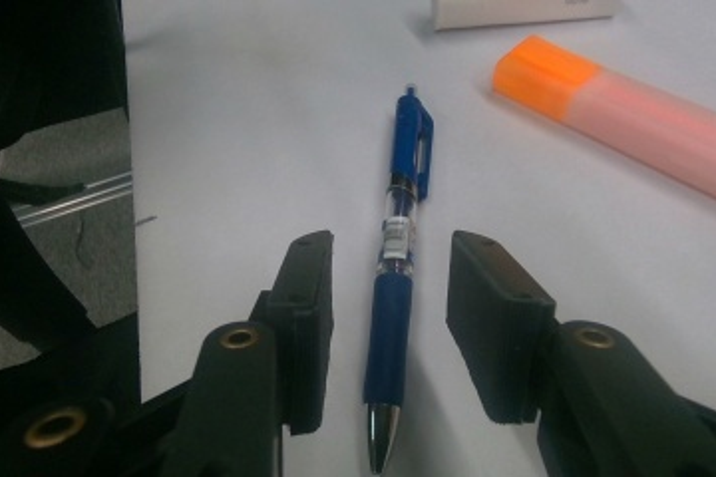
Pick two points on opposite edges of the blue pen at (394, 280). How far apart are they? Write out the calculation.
Physical size ≈ 1.0 cm
Edge pixels: (377, 278), (410, 282)
Size in the image = √((410 − 377)² + (282 − 278)²) = 33 px
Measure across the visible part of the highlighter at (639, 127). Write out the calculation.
Physical size ≈ 2.5 cm
Edge pixels: (627, 153), (657, 90)
Size in the image = √((657 − 627)² + (153 − 90)²) = 70 px
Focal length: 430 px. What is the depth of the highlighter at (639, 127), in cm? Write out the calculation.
Distance from the camera = focal length × physical size ÷ size in the image = 430 × 2.5 ÷ 70 = 15.4 cm
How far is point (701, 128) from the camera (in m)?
0.146
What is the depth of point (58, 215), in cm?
100.5
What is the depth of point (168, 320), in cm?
14.3
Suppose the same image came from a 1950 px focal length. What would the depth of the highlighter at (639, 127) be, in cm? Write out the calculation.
Distance from the camera = focal length × physical size ÷ size in the image = 1950 × 2.5 ÷ 70 = 69.6 cm
